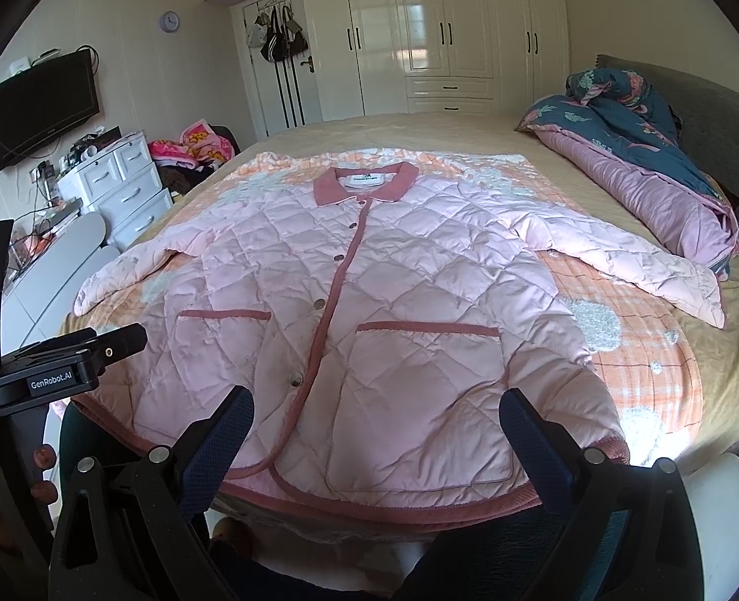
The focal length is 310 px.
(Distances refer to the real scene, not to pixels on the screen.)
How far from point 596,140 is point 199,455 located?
1129mm

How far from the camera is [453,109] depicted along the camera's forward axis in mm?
2287

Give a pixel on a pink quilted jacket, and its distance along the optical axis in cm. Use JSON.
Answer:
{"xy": [379, 298], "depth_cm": 33.7}

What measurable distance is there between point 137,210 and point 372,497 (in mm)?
1796

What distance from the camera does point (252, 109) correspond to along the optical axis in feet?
9.444

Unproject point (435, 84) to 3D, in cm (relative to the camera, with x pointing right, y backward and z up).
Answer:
(57.0, -215.2, 191.4)

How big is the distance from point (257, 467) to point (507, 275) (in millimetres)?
327

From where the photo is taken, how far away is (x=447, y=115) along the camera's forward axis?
1.505 meters

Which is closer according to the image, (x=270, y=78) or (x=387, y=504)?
(x=387, y=504)

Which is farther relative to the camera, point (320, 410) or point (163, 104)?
point (163, 104)

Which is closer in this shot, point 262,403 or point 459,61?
point 262,403

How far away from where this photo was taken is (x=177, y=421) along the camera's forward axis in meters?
0.247

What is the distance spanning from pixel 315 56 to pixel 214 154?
1.284 metres

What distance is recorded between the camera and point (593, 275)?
0.358 metres

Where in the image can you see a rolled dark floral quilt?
(641, 145)

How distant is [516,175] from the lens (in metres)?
0.673

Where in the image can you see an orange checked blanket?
(641, 348)

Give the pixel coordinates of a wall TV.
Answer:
[43, 110]

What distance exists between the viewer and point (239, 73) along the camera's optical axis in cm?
249.2

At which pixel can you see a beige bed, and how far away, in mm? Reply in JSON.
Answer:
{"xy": [478, 130], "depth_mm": 1145}

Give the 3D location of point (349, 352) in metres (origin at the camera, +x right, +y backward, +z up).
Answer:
(-0.019, -0.284, -0.049)

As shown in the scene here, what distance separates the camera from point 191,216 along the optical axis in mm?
701
